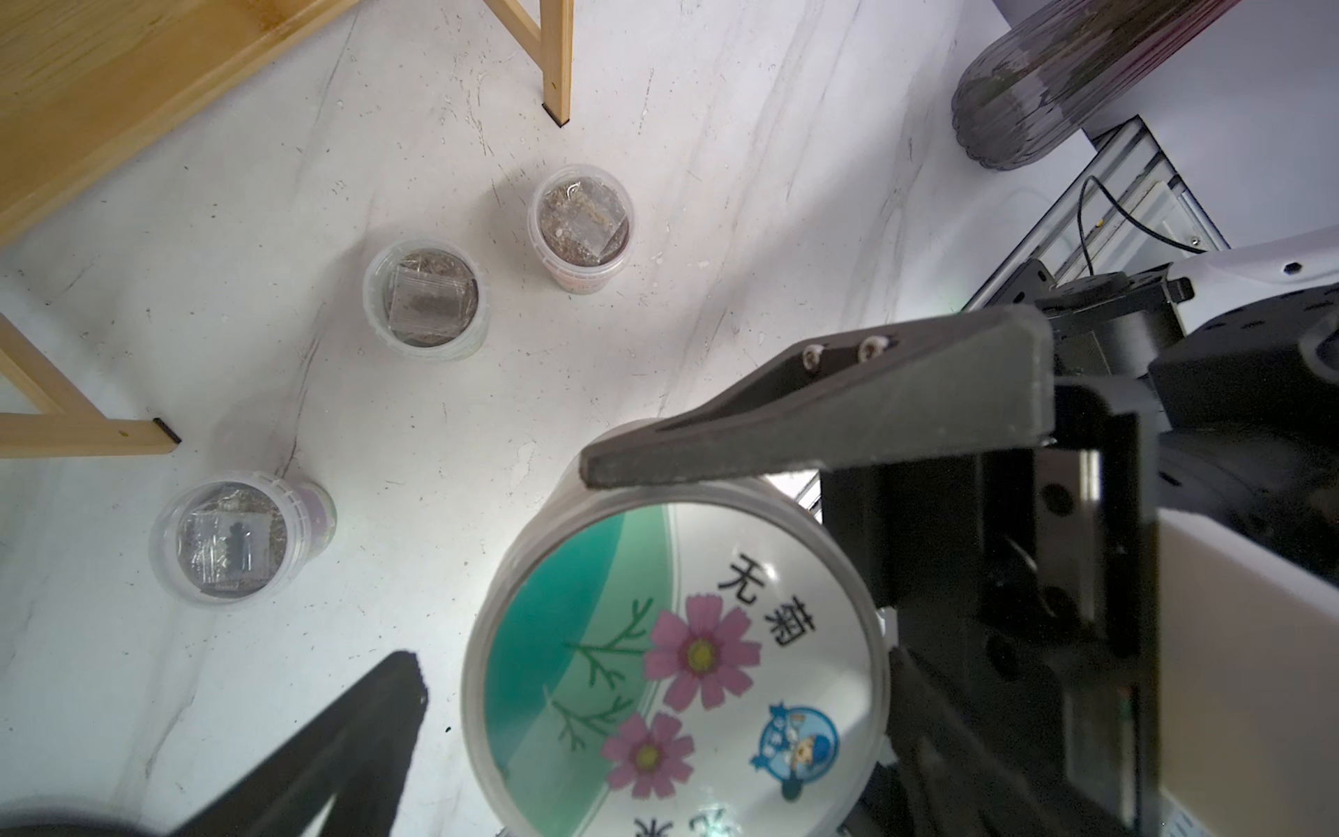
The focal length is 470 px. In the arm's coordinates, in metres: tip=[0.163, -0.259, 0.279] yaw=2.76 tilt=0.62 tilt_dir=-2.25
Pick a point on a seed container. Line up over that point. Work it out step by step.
Seed container: pixel (672, 675)
Spot straight below the gripper: (659, 678)
Gap right in the picture ≈ 0.001 m
Gap up in the picture ≈ 0.004 m
Picture right, in the arm's axes = (cos(yaw), sin(yaw)) = (cos(2.76), sin(2.76)) = (-0.928, 0.372)
Picture up, in the arm's axes = (-sin(yaw), cos(yaw)) = (-0.372, -0.928)
Move = gap right * picture right + gap up * picture up = 0.001 * (-0.928, 0.372) + 0.004 * (-0.372, -0.928) = (-0.002, -0.003) m
Target = tip + move = (0.163, -0.259) + (-0.002, -0.003) = (0.161, -0.262) m
Length of the move = sqrt((-0.002)^2 + (-0.003)^2) = 0.004 m
Lined up already (within 0.02 m)? 0.004 < 0.02, so yes
